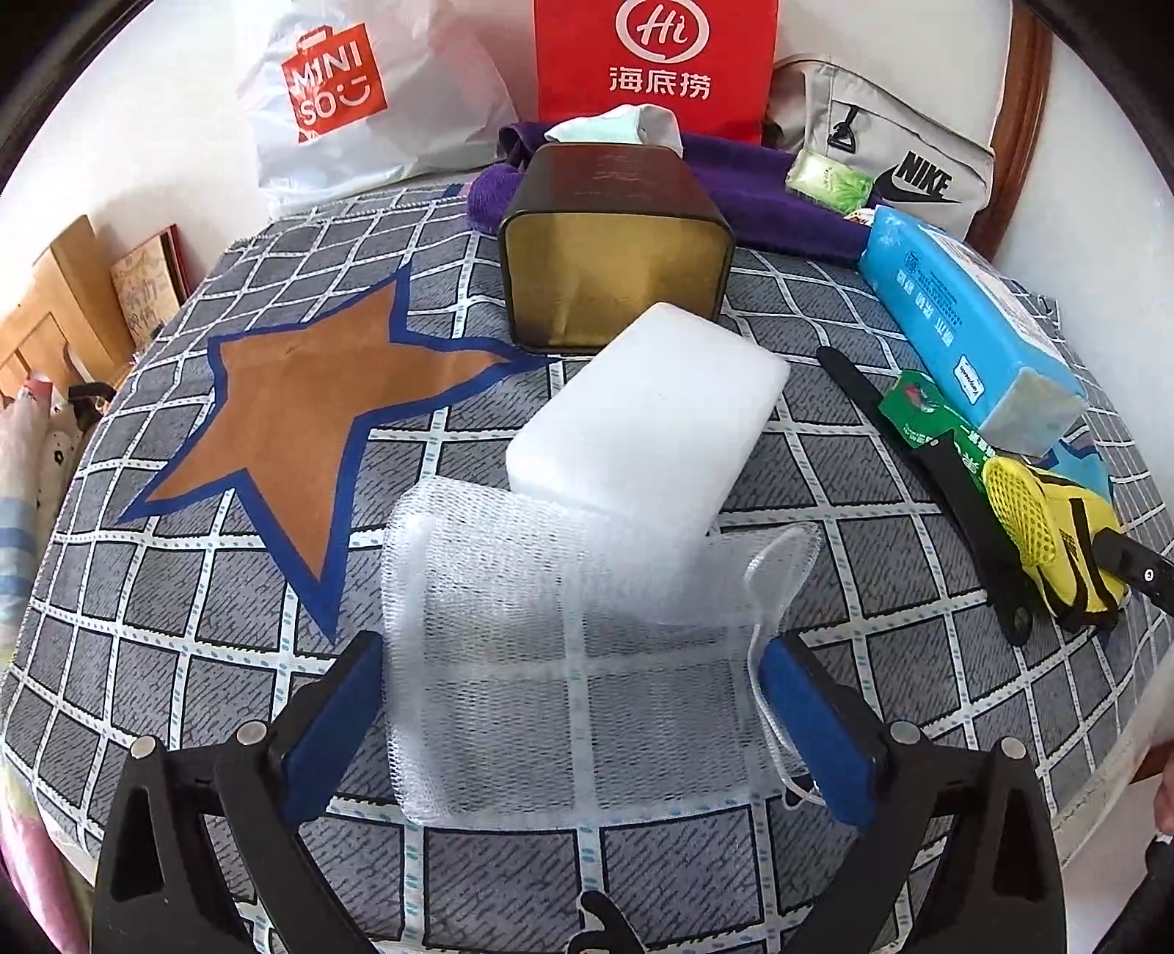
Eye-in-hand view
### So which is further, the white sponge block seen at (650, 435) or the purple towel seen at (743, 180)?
The purple towel

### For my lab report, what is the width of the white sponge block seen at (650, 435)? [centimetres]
5 centimetres

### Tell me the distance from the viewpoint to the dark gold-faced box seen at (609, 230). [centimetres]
13 centimetres

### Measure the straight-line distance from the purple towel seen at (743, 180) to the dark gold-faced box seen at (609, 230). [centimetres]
31 centimetres

